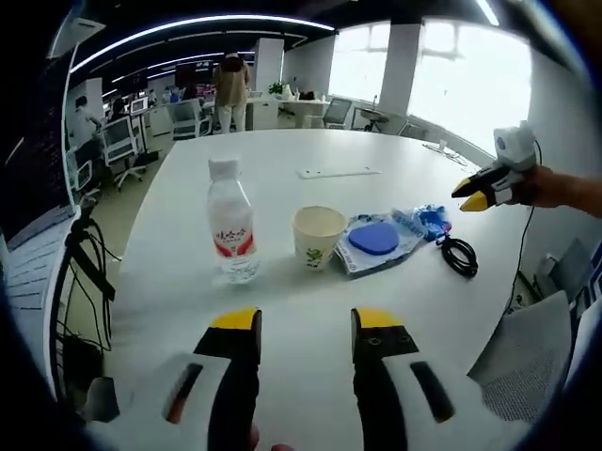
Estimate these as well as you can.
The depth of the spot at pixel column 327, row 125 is 2.4 m.
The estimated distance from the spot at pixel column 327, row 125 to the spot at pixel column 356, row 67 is 2.0 m.
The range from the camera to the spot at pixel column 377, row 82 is 2.7 m.
